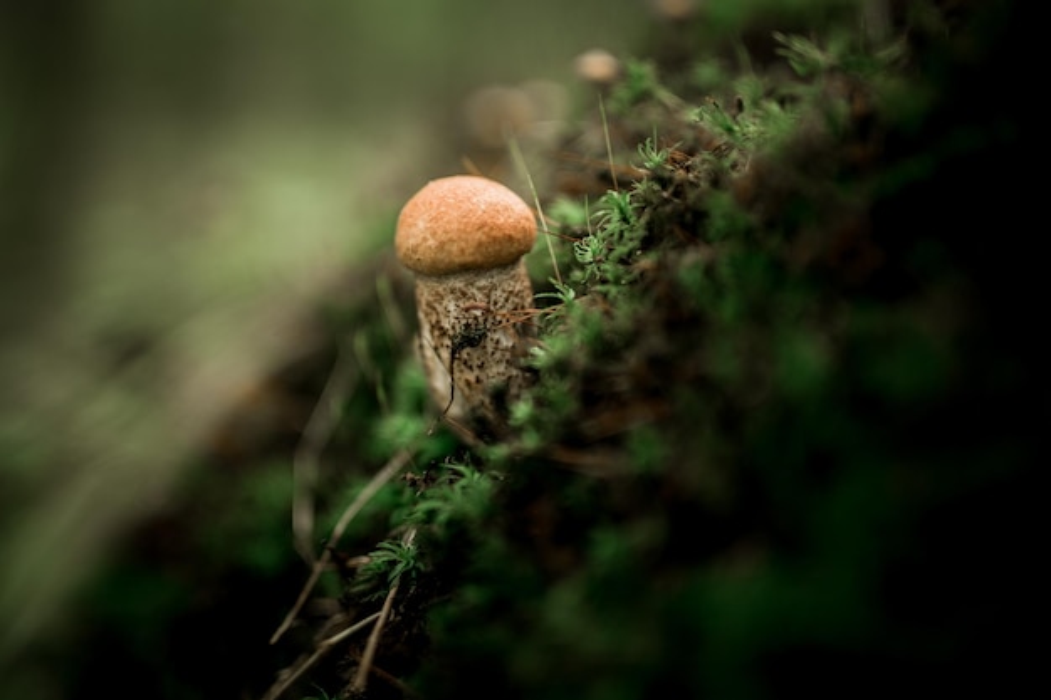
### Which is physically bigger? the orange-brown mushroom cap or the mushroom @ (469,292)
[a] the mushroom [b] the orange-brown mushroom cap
a

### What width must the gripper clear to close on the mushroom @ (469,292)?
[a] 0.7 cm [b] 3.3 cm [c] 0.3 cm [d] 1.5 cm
b

